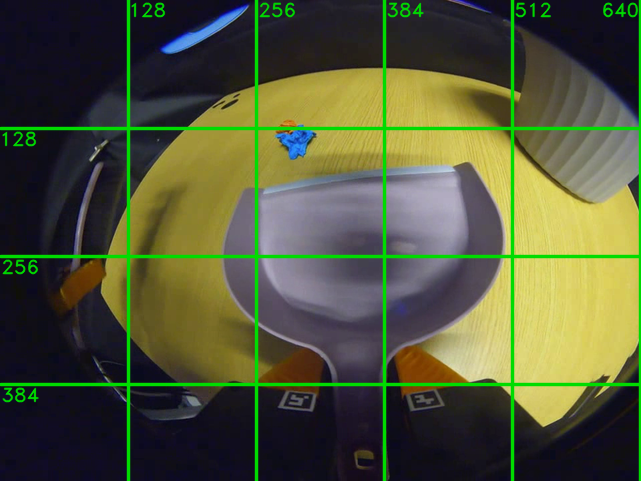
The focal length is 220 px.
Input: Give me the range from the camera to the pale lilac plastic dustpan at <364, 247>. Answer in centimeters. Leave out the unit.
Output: 15.6
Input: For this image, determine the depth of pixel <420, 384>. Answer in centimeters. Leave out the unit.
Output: 6.6
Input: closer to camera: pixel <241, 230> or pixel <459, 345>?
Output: pixel <459, 345>
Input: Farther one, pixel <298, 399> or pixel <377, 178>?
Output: pixel <377, 178>
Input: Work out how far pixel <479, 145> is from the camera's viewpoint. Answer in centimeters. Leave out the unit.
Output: 16.9
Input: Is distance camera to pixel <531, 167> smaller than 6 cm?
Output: no
